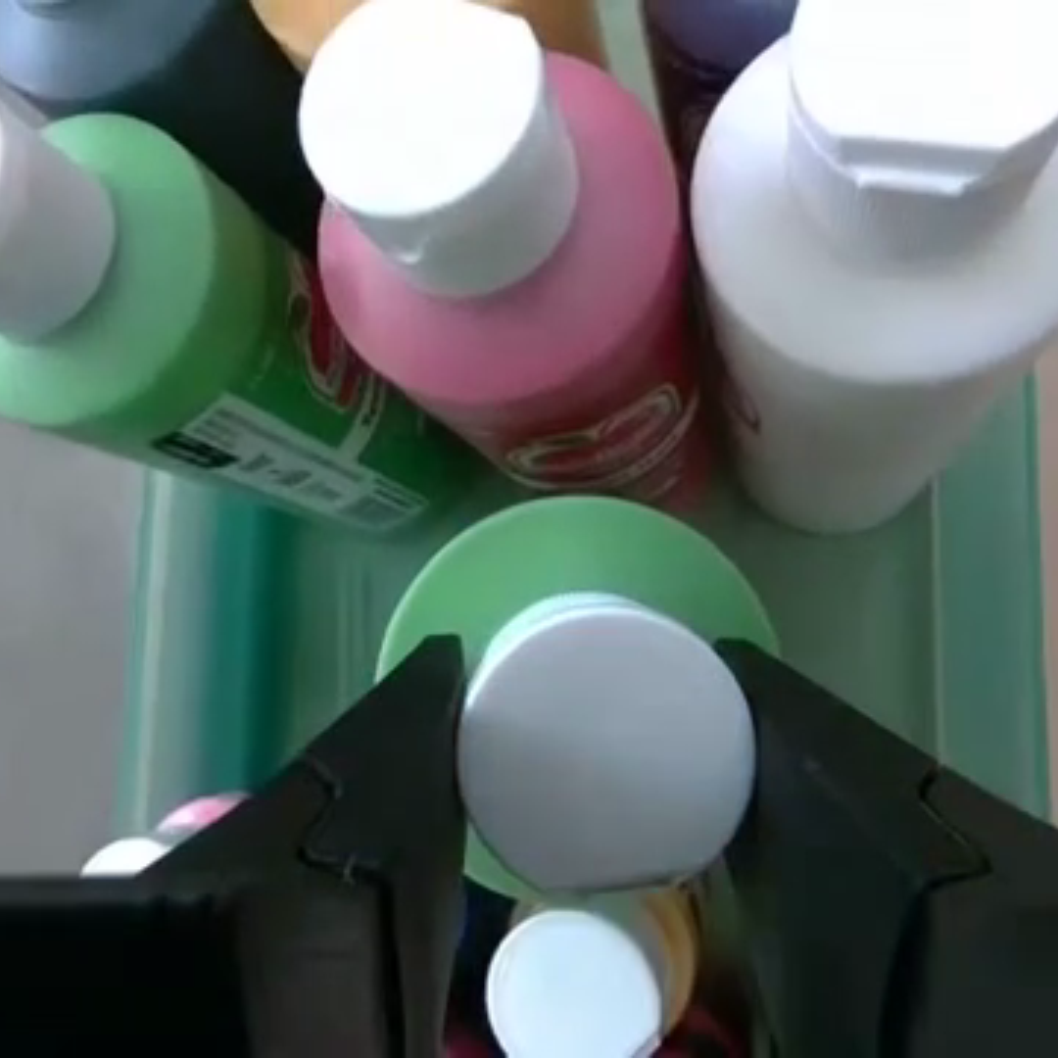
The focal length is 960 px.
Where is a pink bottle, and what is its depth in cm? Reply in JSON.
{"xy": [518, 251], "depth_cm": 10.7}
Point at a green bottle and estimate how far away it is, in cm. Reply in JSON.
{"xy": [595, 736], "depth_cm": 8.5}
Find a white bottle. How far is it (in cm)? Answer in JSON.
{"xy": [897, 251], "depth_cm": 9.9}
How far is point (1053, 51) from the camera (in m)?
0.082
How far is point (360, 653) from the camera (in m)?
0.263
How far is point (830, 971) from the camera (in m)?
0.074
